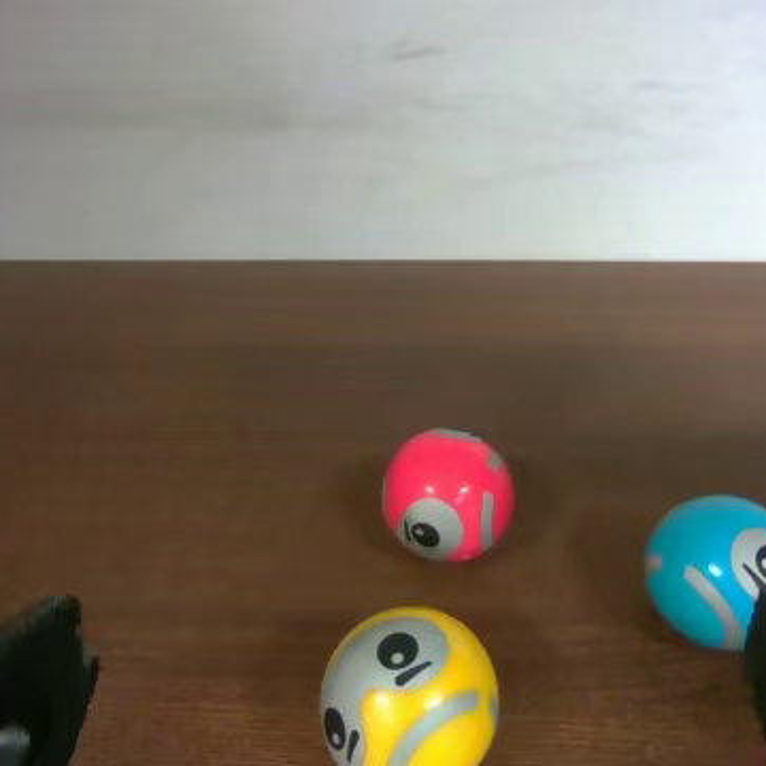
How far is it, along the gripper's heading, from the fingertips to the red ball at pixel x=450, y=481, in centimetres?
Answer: 17.2 centimetres.
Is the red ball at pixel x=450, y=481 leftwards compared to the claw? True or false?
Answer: False.
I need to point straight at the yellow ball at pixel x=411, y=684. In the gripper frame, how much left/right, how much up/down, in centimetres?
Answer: It's 0.4 centimetres to the left and 9.6 centimetres down in the gripper's frame.
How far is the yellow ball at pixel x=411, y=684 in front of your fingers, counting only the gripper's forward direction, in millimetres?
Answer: 73 millimetres or so.
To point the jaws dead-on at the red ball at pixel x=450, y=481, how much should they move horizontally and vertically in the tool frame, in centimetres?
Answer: To line the gripper up with the red ball at pixel x=450, y=481 in its own frame, it should move 1.0 centimetres to the right and 9.2 centimetres down.
